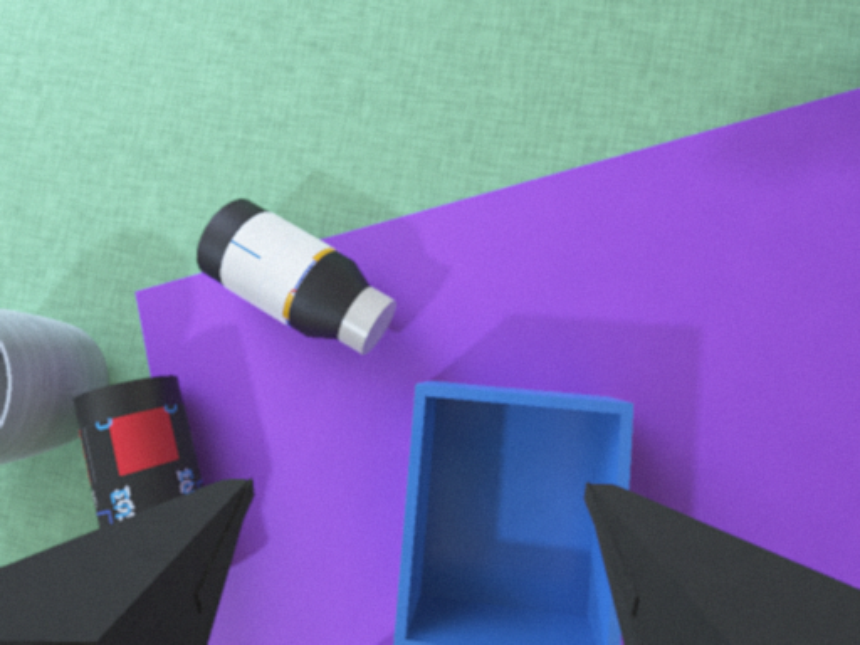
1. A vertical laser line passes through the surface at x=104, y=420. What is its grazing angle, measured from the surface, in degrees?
85
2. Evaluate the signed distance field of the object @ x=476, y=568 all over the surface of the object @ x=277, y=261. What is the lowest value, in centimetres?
3.2
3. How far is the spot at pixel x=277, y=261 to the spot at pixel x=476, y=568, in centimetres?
17.4
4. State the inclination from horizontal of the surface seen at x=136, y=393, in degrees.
44
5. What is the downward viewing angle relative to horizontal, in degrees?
81
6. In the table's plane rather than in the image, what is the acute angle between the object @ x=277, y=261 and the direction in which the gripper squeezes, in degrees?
30
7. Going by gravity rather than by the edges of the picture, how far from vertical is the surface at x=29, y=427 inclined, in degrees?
1
